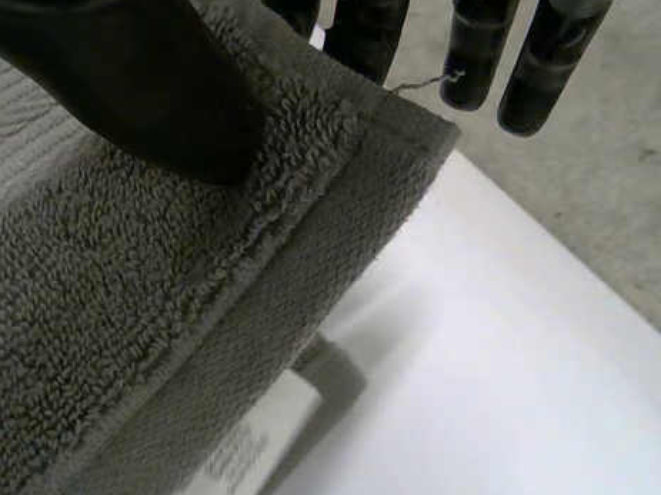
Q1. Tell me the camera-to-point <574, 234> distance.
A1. Somewhere near 545 millimeters.

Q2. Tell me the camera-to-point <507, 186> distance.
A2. Somewhere near 564 millimeters.

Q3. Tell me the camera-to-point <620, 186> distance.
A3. Somewhere near 519 millimeters.

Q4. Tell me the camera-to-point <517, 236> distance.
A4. Somewhere near 493 millimeters.

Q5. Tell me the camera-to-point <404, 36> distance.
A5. Somewhere near 574 millimeters.

